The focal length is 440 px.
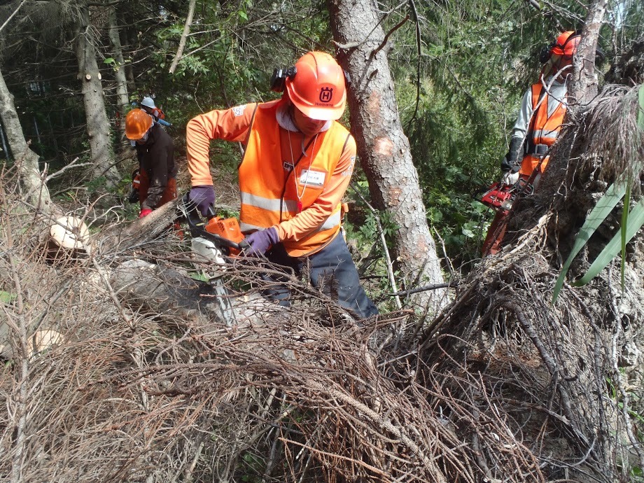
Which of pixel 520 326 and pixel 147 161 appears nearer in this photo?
pixel 520 326

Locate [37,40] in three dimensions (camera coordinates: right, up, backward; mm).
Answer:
(-5677, 4015, -8781)

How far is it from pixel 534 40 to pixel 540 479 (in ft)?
17.3

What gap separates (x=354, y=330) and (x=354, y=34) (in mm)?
2654

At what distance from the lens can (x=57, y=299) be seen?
2332 millimetres

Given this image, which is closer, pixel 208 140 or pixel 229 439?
pixel 229 439

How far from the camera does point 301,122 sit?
2846 millimetres

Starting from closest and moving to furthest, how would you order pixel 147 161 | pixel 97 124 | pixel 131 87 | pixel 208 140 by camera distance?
1. pixel 208 140
2. pixel 147 161
3. pixel 97 124
4. pixel 131 87

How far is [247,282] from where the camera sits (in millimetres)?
2516

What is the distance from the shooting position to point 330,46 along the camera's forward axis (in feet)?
21.6

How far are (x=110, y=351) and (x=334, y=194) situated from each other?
1.64 m

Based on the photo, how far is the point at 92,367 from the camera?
221 cm

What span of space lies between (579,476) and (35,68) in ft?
40.2

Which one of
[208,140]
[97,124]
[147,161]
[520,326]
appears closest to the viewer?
[520,326]

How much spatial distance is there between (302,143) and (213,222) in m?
0.81

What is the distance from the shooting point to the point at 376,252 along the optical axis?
13.7 feet

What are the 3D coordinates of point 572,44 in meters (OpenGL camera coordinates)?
(2.16, 1.70, -3.79)

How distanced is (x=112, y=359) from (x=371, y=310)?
67.5 inches

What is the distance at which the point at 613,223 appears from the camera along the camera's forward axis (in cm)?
222

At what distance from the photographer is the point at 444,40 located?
19.1 feet

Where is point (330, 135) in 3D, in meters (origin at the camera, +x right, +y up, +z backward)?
(0.05, 0.71, -2.95)

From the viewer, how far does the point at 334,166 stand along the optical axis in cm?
298
